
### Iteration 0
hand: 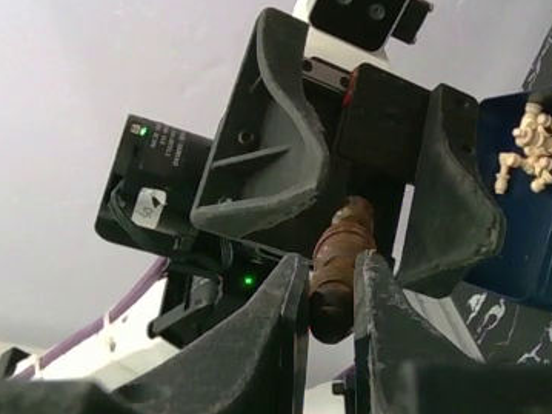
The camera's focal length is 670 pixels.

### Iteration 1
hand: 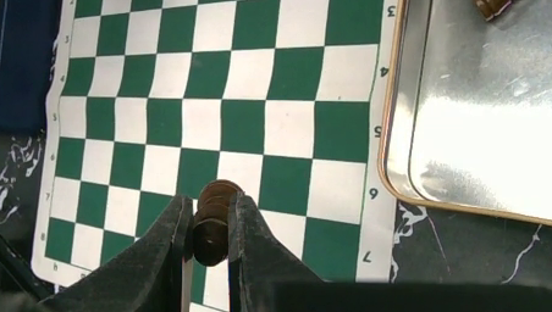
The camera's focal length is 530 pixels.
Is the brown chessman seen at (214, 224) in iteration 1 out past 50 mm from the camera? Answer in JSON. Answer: {"result": true}
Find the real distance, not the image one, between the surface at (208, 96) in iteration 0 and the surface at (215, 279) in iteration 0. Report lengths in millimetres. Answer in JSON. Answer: {"result_mm": 379}
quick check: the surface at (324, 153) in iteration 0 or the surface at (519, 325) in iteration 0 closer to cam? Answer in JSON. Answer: {"result": "surface at (324, 153) in iteration 0"}
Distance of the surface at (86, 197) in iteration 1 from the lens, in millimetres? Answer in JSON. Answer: {"result_mm": 447}
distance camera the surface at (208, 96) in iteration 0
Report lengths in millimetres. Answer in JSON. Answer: {"result_mm": 731}
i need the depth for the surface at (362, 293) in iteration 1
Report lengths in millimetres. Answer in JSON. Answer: {"result_mm": 35}
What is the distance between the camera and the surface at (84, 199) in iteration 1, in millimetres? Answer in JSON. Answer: {"result_mm": 448}
